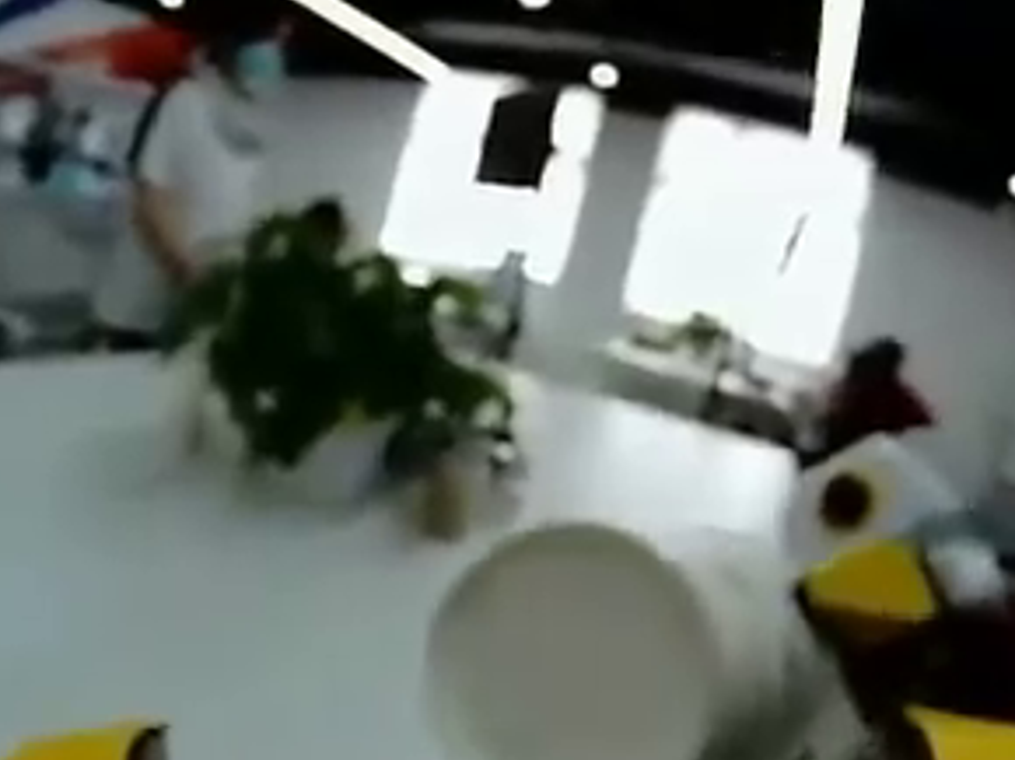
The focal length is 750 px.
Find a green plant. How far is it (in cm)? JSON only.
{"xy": [313, 330], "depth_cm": 69.4}
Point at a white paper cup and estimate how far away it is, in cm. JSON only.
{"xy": [617, 674], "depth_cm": 10.9}
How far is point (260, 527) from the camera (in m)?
0.725
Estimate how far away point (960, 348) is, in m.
4.381
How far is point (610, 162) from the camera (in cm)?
530.0
